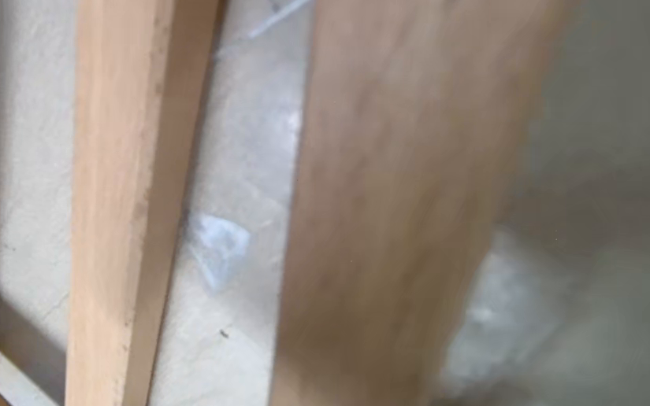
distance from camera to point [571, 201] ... 78 mm
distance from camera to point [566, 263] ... 81 mm
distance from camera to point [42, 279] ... 140 mm
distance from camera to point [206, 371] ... 123 mm
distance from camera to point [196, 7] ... 81 mm
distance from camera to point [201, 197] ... 103 mm
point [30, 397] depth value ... 171 mm
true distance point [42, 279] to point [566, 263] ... 128 mm
